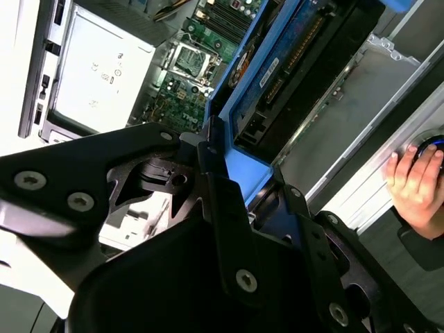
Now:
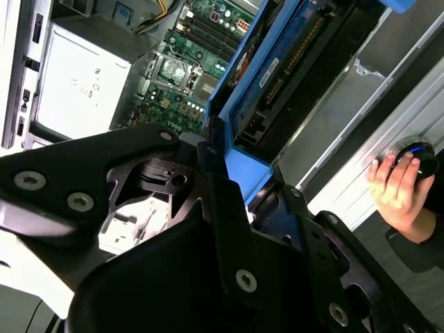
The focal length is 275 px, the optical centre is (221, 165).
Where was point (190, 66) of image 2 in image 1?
[208, 56]
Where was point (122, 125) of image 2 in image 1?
[137, 119]
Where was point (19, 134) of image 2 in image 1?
[37, 122]
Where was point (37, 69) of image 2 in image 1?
[58, 53]
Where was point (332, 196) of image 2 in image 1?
[347, 193]
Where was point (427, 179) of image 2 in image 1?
out of view
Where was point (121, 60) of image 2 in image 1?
[146, 44]
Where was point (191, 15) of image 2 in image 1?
[212, 2]
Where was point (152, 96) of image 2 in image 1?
[169, 87]
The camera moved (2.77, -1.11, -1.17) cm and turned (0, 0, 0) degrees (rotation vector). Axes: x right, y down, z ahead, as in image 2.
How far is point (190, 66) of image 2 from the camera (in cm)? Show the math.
Same point in image 1: (208, 56)
Lens distortion: small
Corrected for the turn = (208, 56) rotated by (0, 0, 0) degrees = (208, 56)
Parallax in x = 208 - 190 = 18 px
Pixels from centre = 208 - 221 = -13 px
Depth = (focal length * move right - pixels from centre * move ahead) / parallax = (275 * 2.77 - (-13) * (-1.17)) / 18 = (761.75 - 15.21) / 18 = 746.54 / 18 = 41.5 cm
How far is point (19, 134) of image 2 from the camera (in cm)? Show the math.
Same point in image 1: (37, 122)
Lens distortion: small
Corrected for the turn = (37, 122) rotated by (0, 0, 0) degrees = (37, 122)
Parallax in x = 37 - 19 = 18 px
Pixels from centre = 37 - 221 = -184 px
Depth = (focal length * move right - pixels from centre * move ahead) / parallax = (275 * 2.77 - (-184) * (-1.17)) / 18 = (761.75 - 215.28) / 18 = 546.47 / 18 = 30.4 cm
